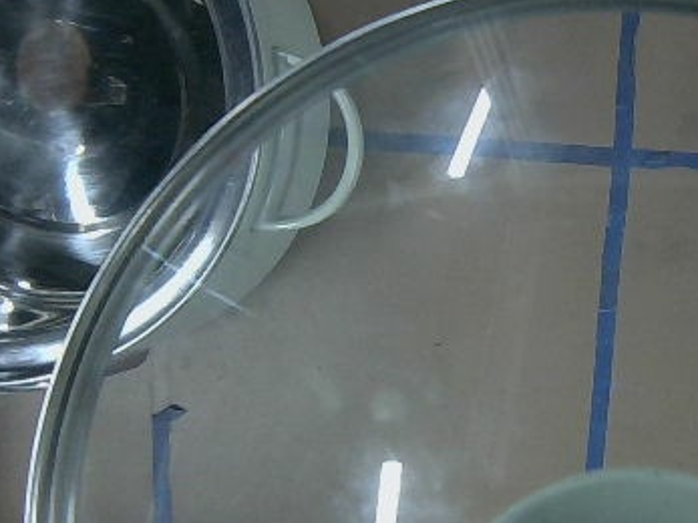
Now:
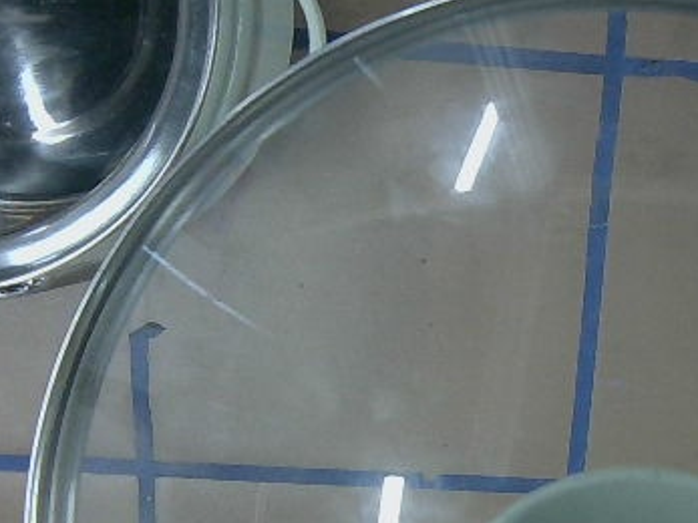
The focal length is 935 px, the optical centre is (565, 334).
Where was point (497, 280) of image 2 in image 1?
[519, 360]
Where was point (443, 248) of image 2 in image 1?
[467, 330]
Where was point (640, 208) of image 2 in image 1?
[657, 289]
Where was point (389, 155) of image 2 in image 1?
[415, 242]
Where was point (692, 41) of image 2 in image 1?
out of view
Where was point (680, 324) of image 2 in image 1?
[697, 401]
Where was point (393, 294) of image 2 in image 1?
[419, 375]
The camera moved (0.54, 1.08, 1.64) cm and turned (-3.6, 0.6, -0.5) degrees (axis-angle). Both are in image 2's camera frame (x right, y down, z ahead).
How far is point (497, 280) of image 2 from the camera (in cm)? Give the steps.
In image 1: (519, 360)
Lens distortion: small
Corrected for the turn = (519, 360) rotated by (3.6, -0.6, 0.5) degrees = (509, 301)
Shift in y = 301 - 280 = 21 px
Pixels from centre = 301 - 334 = -33 px
Depth = (focal length · move down - pixels from centre · move ahead) / shift = (935 · 1.08 - (-33) · 1.64) / 21 = (1009.8 - (-54.12)) / 21 = 1063.92 / 21 = 50.7 cm
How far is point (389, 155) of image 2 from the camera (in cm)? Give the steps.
In image 1: (415, 242)
Lens distortion: small
Corrected for the turn = (415, 242) rotated by (3.6, -0.6, 0.5) degrees = (405, 181)
Shift in y = 181 - 155 = 26 px
Pixels from centre = 181 - 334 = -153 px
Depth = (focal length · move down - pixels from centre · move ahead) / shift = (935 · 1.08 - (-153) · 1.64) / 26 = (1009.8 - (-250.92)) / 26 = 1260.72 / 26 = 48.5 cm
